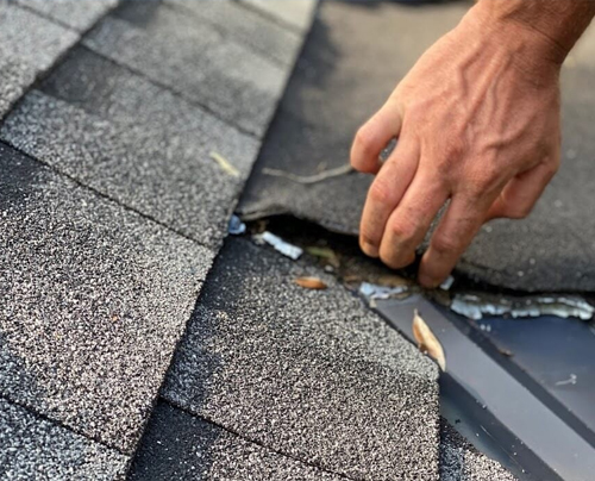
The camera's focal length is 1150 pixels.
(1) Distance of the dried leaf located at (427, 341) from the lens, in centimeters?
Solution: Close to 70.3 cm.
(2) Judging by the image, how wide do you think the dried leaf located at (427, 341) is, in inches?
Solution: It's about 0.5 in across.
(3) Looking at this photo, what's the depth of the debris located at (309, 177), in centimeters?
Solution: Somewhere near 81.7 cm.
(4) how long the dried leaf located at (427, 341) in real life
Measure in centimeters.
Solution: Around 3.9 cm long.
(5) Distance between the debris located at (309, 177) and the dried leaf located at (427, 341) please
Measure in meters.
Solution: approx 0.171 m
